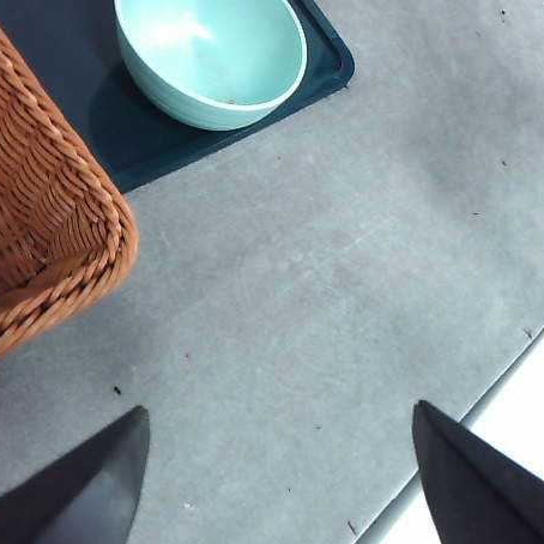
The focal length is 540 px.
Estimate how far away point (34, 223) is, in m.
0.289
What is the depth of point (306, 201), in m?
0.390
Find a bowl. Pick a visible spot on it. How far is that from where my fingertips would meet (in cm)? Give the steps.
Where the fingertips would meet: pixel (288, 419), depth ≈ 12.3 cm
Bowl: pixel (217, 62), depth ≈ 39.3 cm
Forward = object depth − fingertip depth = 39.3 − 12.3 = 27.0 cm
Right of the fingertips ≈ -4.9 cm
Down from the fingertips ≈ -19.2 cm
Straight-line distance = √(forward² + right² + down²) = √(27.0² + (-4.9)² + (-19.2)²) = 33.5 cm
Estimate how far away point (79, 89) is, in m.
0.342
